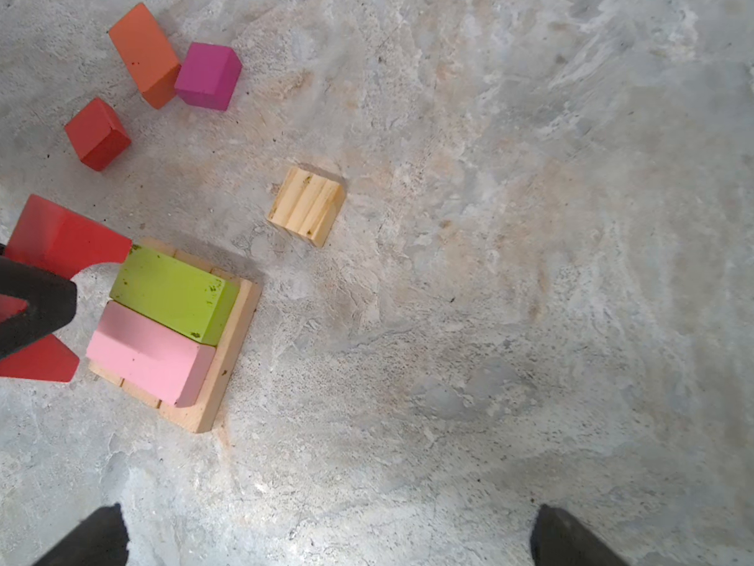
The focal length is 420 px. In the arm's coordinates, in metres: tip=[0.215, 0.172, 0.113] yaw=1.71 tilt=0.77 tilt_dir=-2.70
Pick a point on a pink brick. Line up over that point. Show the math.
Pink brick: at (159, 361)
Spot straight below the gripper: (385, 471)
Offset right in the picture ≈ -0.100 m
Offset up in the picture ≈ 0.047 m
Picture right, in the arm's axes = (cos(yaw), sin(yaw)) = (cos(1.71), sin(1.71)) = (-0.139, 0.990)
Picture up, in the arm's axes = (-sin(yaw), cos(yaw)) = (-0.990, -0.139)
Move = offset right × picture right + offset up × picture up = -0.100 × (-0.139, 0.990) + 0.047 × (-0.990, -0.139) = (-0.033, -0.106) m
Target = tip + move = (0.215, 0.172) + (-0.033, -0.106) = (0.182, 0.066) m
Distance to move = √((-0.033)² + (-0.106)²) = 0.111 m
Lined up before moving (within 0.02 m)? 0.111 ≥ 0.02, so no
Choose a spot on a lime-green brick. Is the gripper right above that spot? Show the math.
Lime-green brick: at (176, 294)
Spot straight below the gripper: (385, 471)
Offset right in the picture ≈ -0.093 m
Offset up in the picture ≈ 0.078 m
Picture right, in the arm's axes = (cos(yaw), sin(yaw)) = (cos(1.71), sin(1.71)) = (-0.139, 0.990)
Picture up, in the arm's axes = (-sin(yaw), cos(yaw)) = (-0.990, -0.139)
Move = offset right × picture right + offset up × picture up = -0.093 × (-0.139, 0.990) + 0.078 × (-0.990, -0.139) = (-0.064, -0.103) m
Target = tip + move = (0.215, 0.172) + (-0.064, -0.103) = (0.151, 0.069) m
Distance to move = √((-0.064)² + (-0.103)²) = 0.121 m
Lined up (within 0.02 m)? 0.121 ≥ 0.02, so no
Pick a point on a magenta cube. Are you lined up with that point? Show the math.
Magenta cube: at (208, 74)
Spot straight below the gripper: (385, 471)
Offset right in the picture ≈ -0.090 m
Offset up in the picture ≈ 0.204 m
Picture right, in the arm's axes = (cos(yaw), sin(yaw)) = (cos(1.71), sin(1.71)) = (-0.139, 0.990)
Picture up, in the arm's axes = (-sin(yaw), cos(yaw)) = (-0.990, -0.139)
Move = offset right × picture right + offset up × picture up = -0.090 × (-0.139, 0.990) + 0.204 × (-0.990, -0.139) = (-0.189, -0.117) m
Target = tip + move = (0.215, 0.172) + (-0.189, -0.117) = (0.026, 0.055) m
Distance to move = √((-0.189)² + (-0.117)²) = 0.222 m
Lined up (within 0.02 m)? 0.222 ≥ 0.02, so no
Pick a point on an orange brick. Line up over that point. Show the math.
Orange brick: at (138, 38)
Spot straight below the gripper: (385, 471)
Offset right in the picture ≈ -0.141 m
Offset up in the picture ≈ 0.241 m
Picture right, in the arm's axes = (cos(yaw), sin(yaw)) = (cos(1.71), sin(1.71)) = (-0.139, 0.990)
Picture up, in the arm's axes = (-sin(yaw), cos(yaw)) = (-0.990, -0.139)
Move = offset right × picture right + offset up × picture up = -0.141 × (-0.139, 0.990) + 0.241 × (-0.990, -0.139) = (-0.219, -0.173) m
Target = tip + move = (0.215, 0.172) + (-0.219, -0.173) = (-0.004, -0.001) m
Distance to move = √((-0.219)² + (-0.173)²) = 0.279 m
Lined up before moving (within 0.02 m)? 0.279 ≥ 0.02, so no
